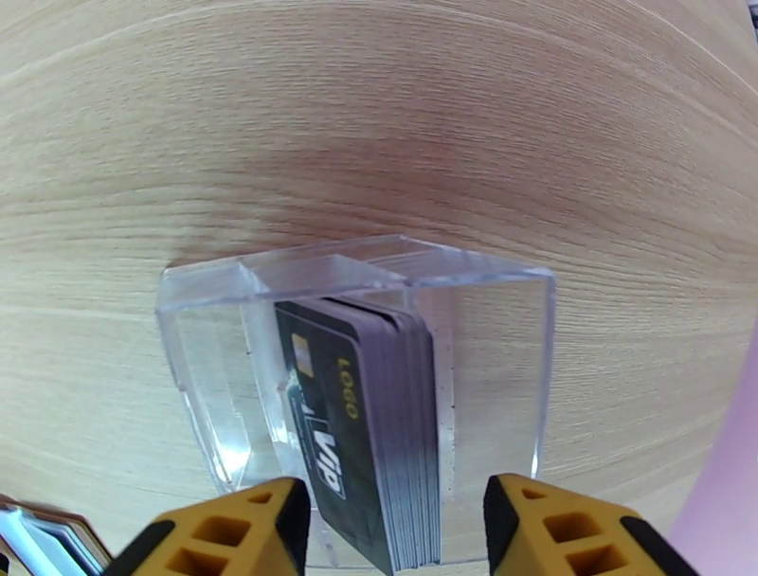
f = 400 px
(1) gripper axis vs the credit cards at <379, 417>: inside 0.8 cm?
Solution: no
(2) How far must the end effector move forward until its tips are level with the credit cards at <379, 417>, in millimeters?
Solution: 9 mm
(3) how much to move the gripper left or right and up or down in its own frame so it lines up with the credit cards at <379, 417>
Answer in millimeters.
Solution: left by 5 mm / up by 20 mm
